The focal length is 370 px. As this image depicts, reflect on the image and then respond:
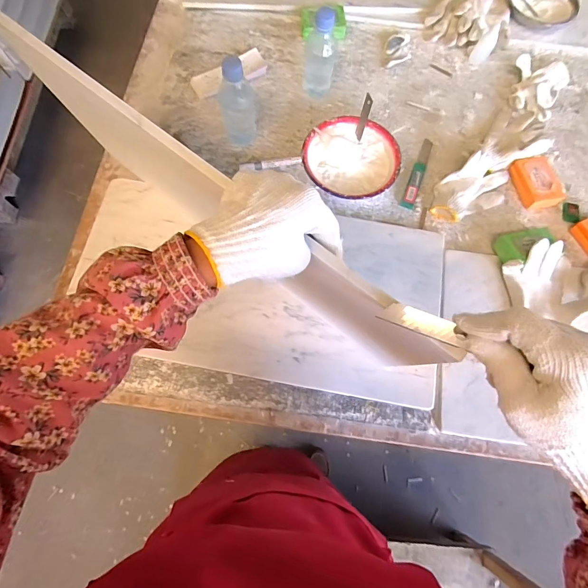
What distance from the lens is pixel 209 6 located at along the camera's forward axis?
829 mm

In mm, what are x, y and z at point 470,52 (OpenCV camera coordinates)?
(385, -527, 800)

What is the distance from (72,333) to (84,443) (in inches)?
52.50

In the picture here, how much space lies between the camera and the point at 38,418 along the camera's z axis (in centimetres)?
23.4

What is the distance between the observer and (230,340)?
1.967ft

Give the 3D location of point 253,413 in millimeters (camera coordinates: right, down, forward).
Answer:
(-63, 186, 571)

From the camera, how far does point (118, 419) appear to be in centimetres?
133.6

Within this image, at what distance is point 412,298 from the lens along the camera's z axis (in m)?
0.625

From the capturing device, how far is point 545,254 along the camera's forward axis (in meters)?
0.603

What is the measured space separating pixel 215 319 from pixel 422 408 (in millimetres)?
359

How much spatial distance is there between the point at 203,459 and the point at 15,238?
4.011 ft

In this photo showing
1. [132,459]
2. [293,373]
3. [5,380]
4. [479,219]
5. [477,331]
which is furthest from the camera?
[132,459]

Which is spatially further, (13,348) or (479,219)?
(479,219)

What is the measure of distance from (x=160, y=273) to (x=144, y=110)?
65.3 cm

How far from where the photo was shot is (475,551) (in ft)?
3.509

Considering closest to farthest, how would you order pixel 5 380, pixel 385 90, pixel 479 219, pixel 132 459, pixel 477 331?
pixel 5 380
pixel 477 331
pixel 479 219
pixel 385 90
pixel 132 459

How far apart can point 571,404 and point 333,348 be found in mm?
383

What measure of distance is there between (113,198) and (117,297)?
0.508 metres

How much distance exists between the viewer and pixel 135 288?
234 millimetres

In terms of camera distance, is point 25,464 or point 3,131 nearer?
point 25,464

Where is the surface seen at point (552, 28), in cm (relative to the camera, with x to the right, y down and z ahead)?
(58.0, -59.5, 82.4)

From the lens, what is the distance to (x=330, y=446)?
130.4 cm

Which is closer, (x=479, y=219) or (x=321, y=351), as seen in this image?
(x=321, y=351)
